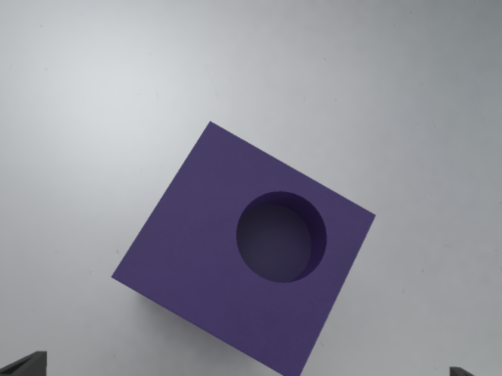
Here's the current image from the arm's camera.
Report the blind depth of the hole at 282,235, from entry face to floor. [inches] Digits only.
0.8
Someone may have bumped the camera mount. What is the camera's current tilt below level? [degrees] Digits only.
74
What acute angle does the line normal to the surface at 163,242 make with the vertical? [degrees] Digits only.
0
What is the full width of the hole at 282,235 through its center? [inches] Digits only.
1.2
